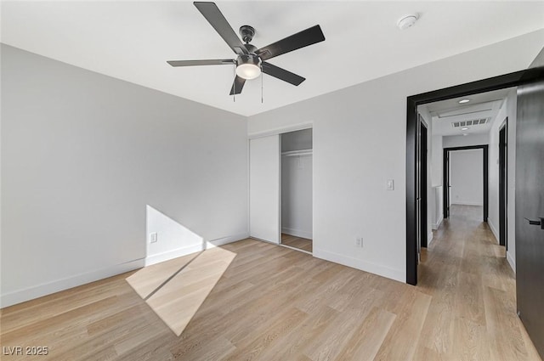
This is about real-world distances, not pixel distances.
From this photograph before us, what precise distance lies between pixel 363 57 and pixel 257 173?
263cm

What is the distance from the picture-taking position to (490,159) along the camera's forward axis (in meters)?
5.34

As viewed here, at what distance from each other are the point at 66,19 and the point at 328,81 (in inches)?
102

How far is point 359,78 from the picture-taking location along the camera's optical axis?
2.72m

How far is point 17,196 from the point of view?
211 centimetres

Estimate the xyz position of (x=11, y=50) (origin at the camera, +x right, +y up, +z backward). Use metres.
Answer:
(-2.47, 1.23, -2.07)

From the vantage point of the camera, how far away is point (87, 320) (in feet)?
6.12

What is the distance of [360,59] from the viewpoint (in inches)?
89.7

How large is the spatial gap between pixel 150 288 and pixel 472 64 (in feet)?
13.2

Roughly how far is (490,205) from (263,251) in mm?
5814

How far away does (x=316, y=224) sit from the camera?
10.9ft

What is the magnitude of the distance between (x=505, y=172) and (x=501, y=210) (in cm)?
74

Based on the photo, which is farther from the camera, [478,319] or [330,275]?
[330,275]

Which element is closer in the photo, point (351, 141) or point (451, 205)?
point (351, 141)

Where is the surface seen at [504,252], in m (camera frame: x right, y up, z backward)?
(3.60, -1.12, -3.39)

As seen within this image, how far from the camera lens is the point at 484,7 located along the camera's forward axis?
1.58 m

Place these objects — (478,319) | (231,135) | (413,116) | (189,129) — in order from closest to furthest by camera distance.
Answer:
(478,319), (413,116), (189,129), (231,135)

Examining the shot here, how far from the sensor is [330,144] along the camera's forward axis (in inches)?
124

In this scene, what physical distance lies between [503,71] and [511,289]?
2201 mm

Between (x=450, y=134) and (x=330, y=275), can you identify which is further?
(x=450, y=134)

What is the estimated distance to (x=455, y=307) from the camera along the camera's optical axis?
201 cm

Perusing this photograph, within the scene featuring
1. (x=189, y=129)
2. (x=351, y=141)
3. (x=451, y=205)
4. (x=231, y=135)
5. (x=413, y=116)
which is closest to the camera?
(x=413, y=116)

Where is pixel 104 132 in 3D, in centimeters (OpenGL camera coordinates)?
(-202, 57, -263)
